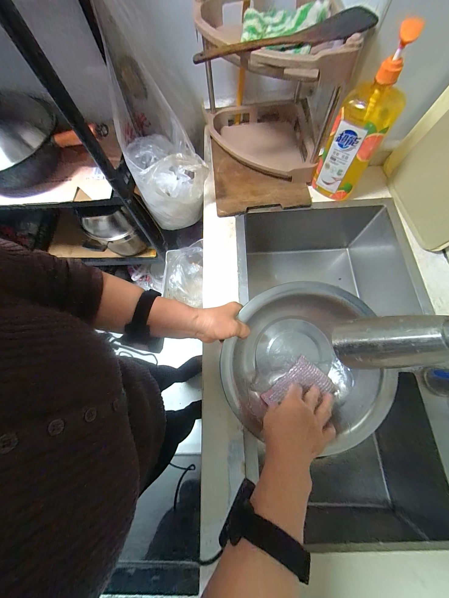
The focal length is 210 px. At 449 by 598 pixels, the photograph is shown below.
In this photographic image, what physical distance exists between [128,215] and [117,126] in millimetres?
322

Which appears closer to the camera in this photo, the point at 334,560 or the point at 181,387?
the point at 334,560

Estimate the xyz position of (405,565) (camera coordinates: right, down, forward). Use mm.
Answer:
(277, 406, 315)

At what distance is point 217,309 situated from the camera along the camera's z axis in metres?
0.339

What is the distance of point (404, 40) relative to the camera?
327mm

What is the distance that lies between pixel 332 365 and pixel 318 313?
0.109 m

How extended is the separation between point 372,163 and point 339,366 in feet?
1.958

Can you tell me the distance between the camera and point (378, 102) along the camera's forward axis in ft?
1.335

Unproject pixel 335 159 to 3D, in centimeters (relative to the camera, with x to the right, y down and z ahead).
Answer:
(26.5, -33.5, 49.3)

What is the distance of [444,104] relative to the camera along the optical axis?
17.61 inches

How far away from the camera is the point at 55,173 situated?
60.3 cm

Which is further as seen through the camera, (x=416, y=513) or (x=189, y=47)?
(x=189, y=47)

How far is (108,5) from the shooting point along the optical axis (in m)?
0.436

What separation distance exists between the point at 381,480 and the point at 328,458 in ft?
0.391

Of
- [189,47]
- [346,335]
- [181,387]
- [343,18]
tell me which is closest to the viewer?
[346,335]

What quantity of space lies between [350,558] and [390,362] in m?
0.381

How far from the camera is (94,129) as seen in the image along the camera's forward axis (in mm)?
490

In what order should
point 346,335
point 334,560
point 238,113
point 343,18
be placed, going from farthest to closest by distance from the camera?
point 238,113 > point 343,18 > point 334,560 > point 346,335

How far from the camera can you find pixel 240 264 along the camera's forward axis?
52.1 centimetres

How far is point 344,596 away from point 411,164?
33.78 inches

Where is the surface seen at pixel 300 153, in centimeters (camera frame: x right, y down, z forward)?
(22.8, -43.5, 61.9)

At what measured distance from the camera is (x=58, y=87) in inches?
14.73

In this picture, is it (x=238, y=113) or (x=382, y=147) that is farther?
(x=238, y=113)
